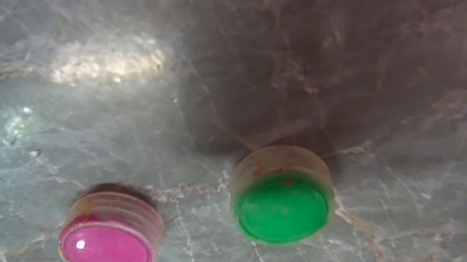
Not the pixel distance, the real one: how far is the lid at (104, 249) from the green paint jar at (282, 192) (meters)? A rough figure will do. 0.06 m
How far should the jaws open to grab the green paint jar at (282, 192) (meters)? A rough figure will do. 0.03 m
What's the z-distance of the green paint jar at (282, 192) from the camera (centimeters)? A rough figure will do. 10 cm
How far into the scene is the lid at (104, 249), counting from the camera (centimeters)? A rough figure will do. 11 cm
